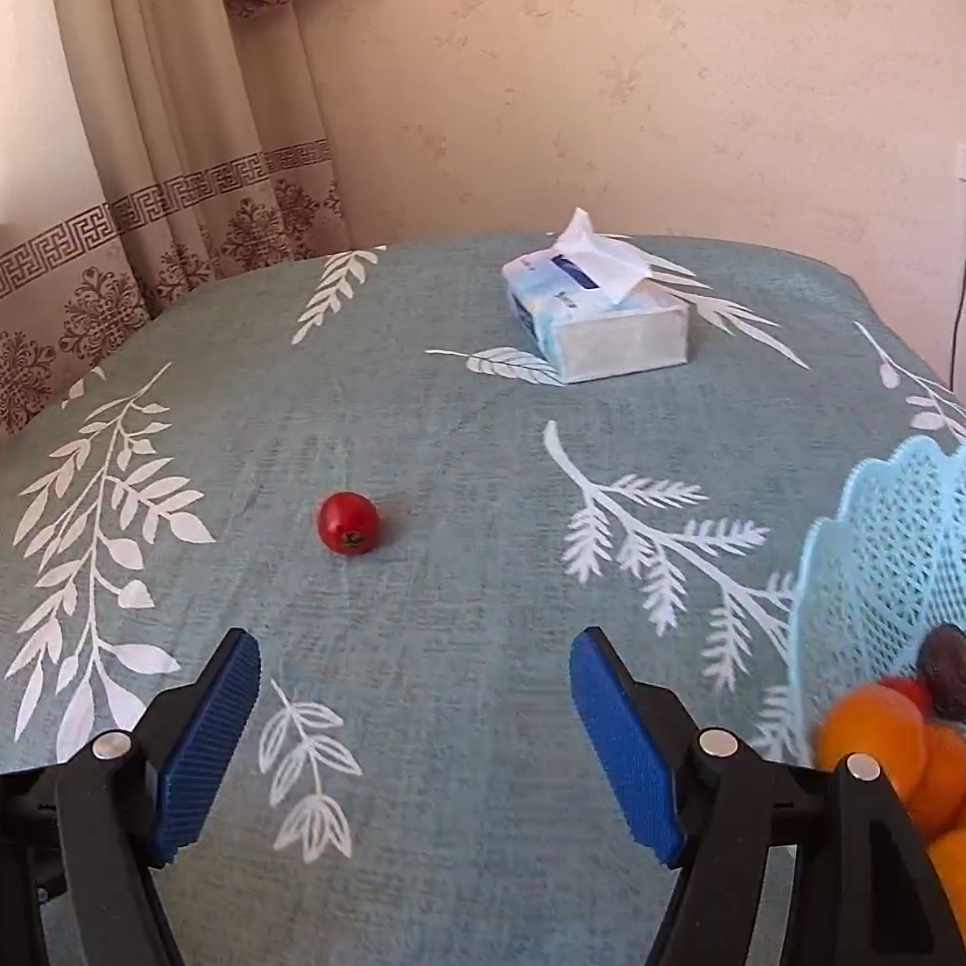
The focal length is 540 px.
> Is the tissue box at (601, 320) down or up from the red tomato at (349, 522) as it appears in the image?
up
> Is the red tomato at (349, 522) sitting left or right of the tissue box at (601, 320) in the photo?
left
> Is the width of the red tomato at (349, 522) larger than 5.7 centimeters? Answer yes or no.
no
